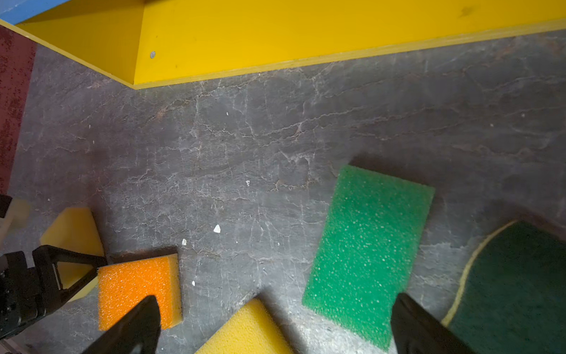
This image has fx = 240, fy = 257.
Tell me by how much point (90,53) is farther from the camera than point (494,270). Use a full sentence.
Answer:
The depth of point (90,53) minus the depth of point (494,270) comes out to 113 mm.
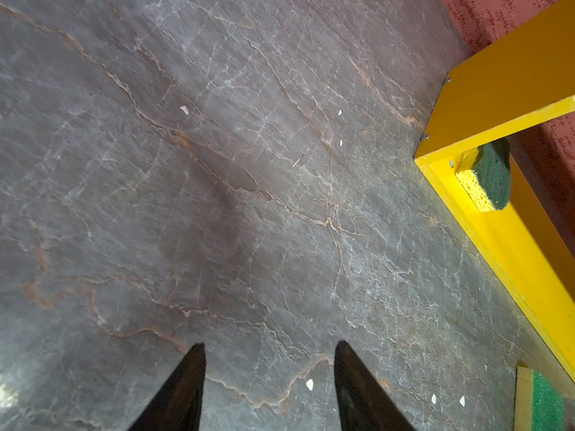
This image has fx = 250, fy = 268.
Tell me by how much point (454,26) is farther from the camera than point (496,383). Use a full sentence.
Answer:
The depth of point (454,26) minus the depth of point (496,383) comes out to 138 mm.
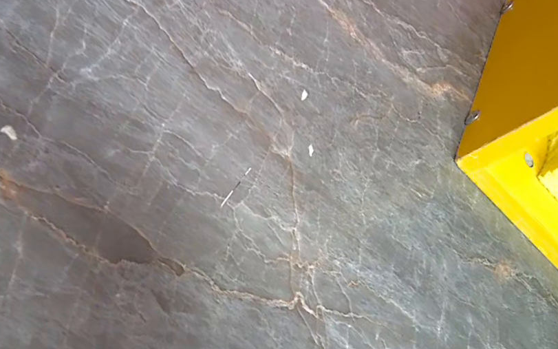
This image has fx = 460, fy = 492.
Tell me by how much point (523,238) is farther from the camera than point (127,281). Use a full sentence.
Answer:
The depth of point (523,238) minus the depth of point (127,281) comes out to 153 mm.
